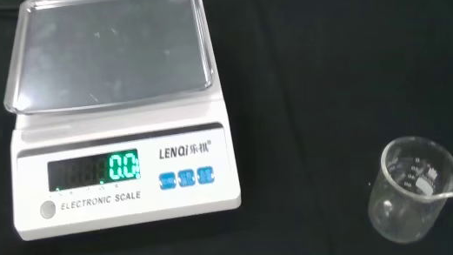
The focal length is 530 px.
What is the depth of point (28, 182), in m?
0.446
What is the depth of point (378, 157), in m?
0.483
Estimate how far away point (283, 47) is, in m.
0.587
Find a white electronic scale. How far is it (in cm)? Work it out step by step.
Pixel: (123, 138)
Edges: (17, 120), (221, 89)
Span in pixels = √((221 - 17)² + (120 - 89)²) = 206 px
Physical span ≈ 18.3 cm
Depth = focal length × physical span / span in pixels = 530 × 18.3 / 206 = 47.1 cm
